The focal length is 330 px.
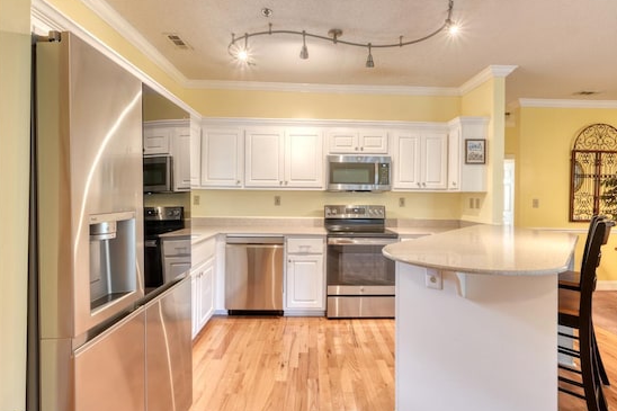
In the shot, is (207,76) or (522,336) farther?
(207,76)

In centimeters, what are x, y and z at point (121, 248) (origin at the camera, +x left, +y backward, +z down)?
(70, -126, 16)

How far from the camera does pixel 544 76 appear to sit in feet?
11.3

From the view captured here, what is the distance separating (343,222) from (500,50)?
233 cm

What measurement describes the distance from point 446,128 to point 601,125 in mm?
2493

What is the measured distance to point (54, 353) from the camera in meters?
1.00

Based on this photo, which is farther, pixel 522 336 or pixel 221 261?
pixel 221 261

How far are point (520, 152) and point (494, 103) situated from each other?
1498 millimetres

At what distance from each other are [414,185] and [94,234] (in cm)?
331

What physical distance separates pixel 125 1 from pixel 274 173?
201 cm

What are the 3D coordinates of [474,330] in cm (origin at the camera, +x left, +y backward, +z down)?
(-81, -160, 61)

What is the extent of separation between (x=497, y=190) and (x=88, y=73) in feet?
11.7

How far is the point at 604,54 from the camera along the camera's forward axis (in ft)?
9.55

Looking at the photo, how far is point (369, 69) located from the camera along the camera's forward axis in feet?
11.1

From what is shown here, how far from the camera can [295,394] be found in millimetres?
2166

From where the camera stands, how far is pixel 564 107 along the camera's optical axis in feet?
14.2

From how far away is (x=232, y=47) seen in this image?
2940 millimetres

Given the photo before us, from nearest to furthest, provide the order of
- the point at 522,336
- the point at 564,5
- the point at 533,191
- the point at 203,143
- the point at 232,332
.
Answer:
the point at 522,336 < the point at 564,5 < the point at 232,332 < the point at 203,143 < the point at 533,191

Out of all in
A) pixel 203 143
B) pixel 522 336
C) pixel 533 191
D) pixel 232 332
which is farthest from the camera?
pixel 533 191

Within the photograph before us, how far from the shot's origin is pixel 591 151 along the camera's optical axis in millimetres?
4350

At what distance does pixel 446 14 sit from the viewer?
231 cm

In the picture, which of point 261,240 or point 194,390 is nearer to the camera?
point 194,390

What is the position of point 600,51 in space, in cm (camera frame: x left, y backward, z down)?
(-263, -285, -139)
